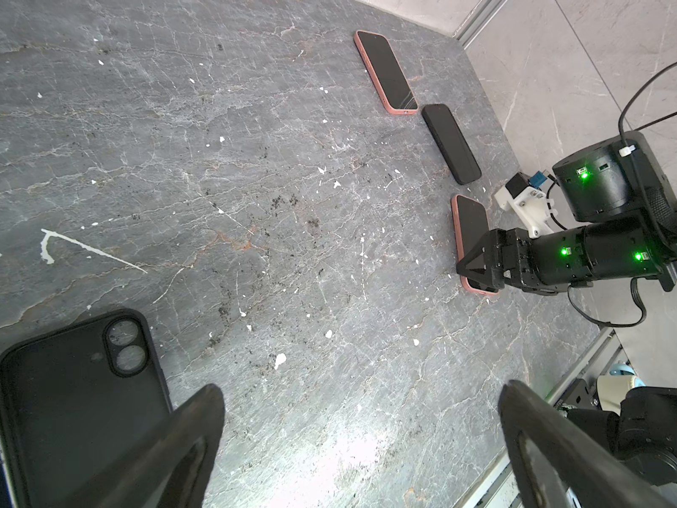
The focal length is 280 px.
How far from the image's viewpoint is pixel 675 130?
44.0 centimetres

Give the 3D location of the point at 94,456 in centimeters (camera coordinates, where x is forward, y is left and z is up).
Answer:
(19.8, 15.2, -11.9)

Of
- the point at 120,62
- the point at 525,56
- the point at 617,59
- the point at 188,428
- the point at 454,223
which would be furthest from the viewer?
the point at 525,56

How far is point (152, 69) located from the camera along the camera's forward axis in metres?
0.30

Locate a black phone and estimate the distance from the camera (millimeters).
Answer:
(451, 143), 488 millimeters

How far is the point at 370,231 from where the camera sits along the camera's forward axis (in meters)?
0.35

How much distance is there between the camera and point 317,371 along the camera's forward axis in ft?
0.90

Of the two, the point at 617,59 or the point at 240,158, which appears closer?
the point at 240,158

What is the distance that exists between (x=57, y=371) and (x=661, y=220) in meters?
0.47

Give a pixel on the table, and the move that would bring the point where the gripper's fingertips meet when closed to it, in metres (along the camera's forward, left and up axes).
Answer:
[221, 175], offset (0.197, 0.124, 0.121)

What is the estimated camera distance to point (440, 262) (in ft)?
1.28

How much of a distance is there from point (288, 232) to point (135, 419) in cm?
18.0

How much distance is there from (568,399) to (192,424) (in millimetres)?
535

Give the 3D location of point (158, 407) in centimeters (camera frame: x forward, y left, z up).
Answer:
(21.8, 12.6, -10.1)

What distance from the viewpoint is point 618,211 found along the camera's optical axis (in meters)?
0.23

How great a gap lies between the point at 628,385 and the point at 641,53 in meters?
0.55

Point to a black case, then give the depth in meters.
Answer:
(76, 395), 0.203 meters

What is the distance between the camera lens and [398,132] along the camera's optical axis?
1.457ft

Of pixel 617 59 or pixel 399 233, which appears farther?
pixel 617 59

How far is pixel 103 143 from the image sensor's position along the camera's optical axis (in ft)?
0.85
